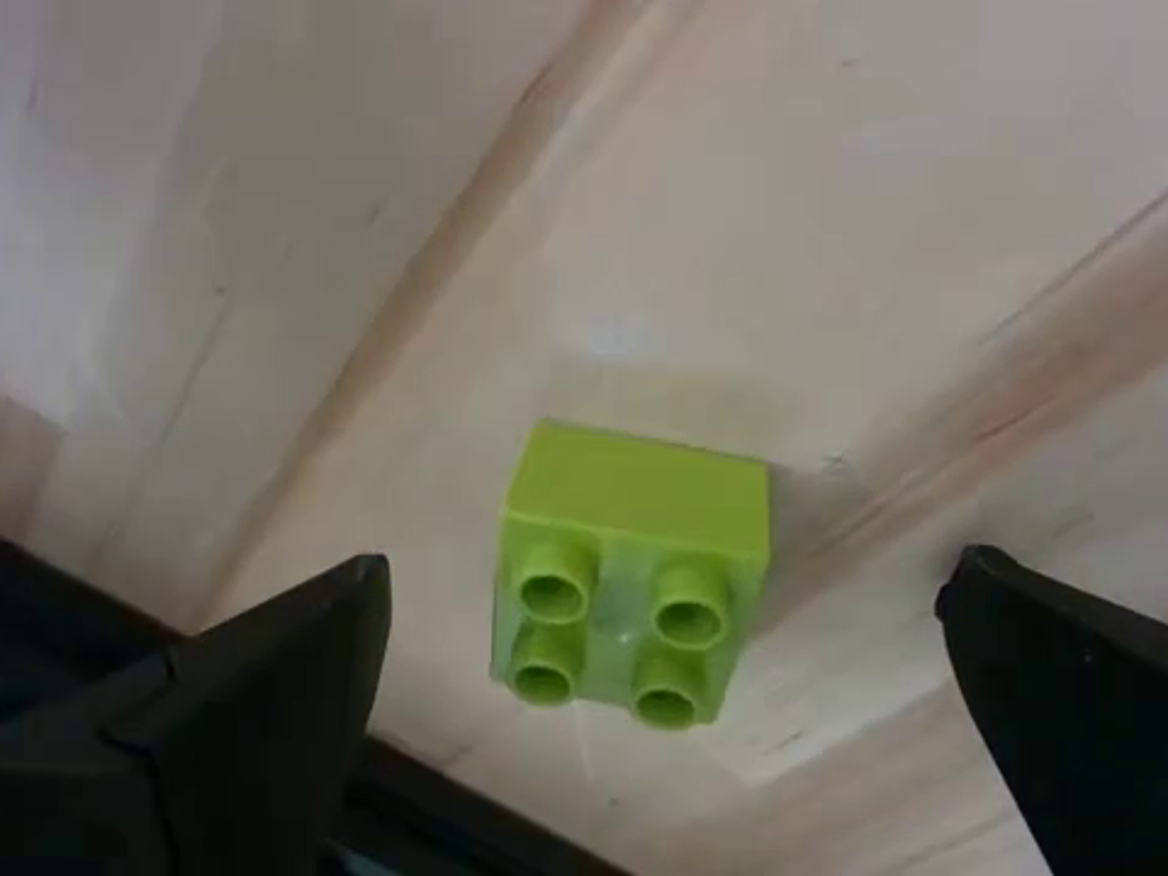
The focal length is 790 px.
The span of the lime-green plastic brick from edge to edge is 0.030 m.
The lime-green plastic brick is at a depth of 0.092 m.
